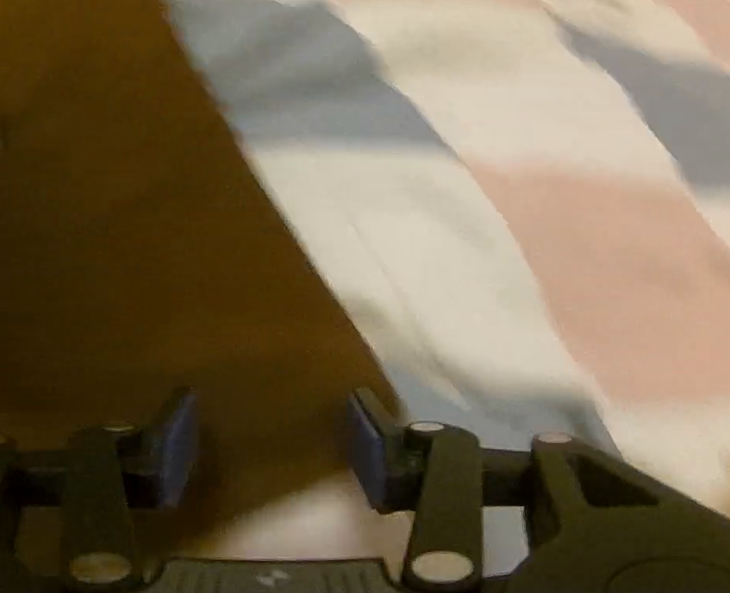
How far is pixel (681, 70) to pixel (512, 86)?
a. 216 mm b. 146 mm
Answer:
b. 146 mm
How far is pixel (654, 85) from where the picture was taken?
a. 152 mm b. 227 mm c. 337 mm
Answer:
c. 337 mm
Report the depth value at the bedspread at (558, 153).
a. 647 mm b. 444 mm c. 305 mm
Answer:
c. 305 mm
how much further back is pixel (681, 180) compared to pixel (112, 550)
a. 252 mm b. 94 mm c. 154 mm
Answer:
a. 252 mm
